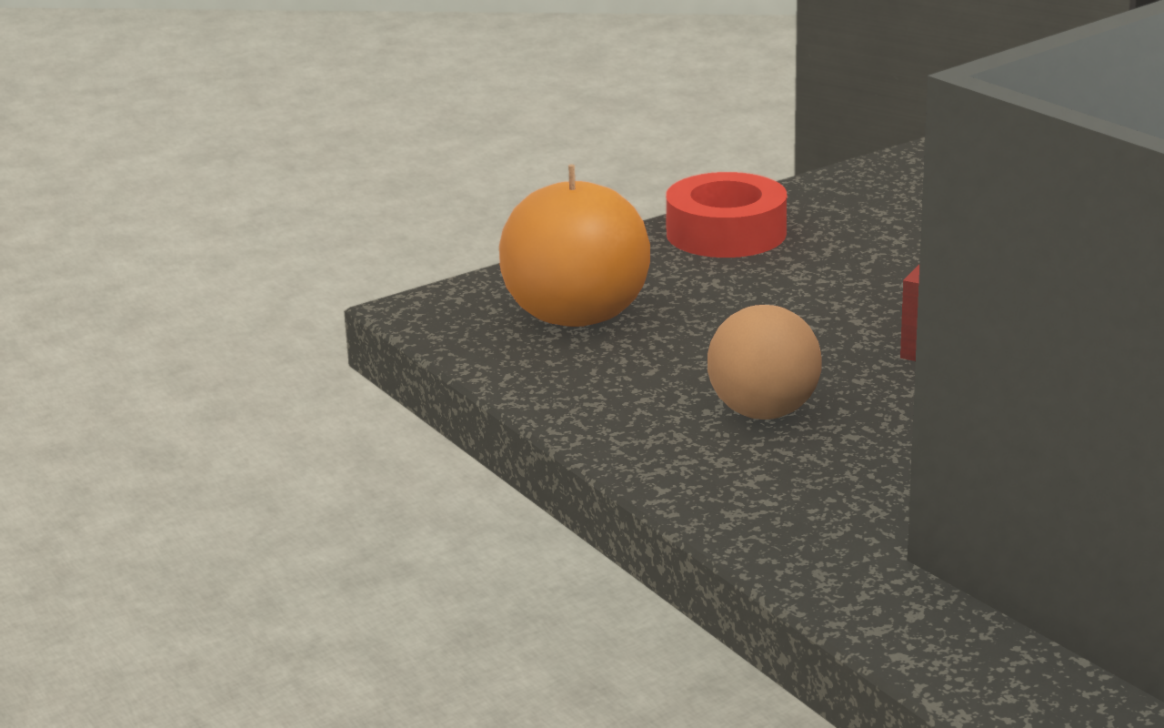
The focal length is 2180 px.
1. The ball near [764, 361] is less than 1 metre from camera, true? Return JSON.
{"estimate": true}
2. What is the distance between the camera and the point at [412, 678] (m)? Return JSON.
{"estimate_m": 2.17}
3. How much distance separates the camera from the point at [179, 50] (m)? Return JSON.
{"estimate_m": 3.98}
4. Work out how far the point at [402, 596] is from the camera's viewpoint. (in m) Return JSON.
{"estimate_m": 2.31}
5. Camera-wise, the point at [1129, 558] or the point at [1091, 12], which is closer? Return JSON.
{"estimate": "point at [1129, 558]"}
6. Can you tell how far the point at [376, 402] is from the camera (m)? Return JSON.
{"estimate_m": 2.71}
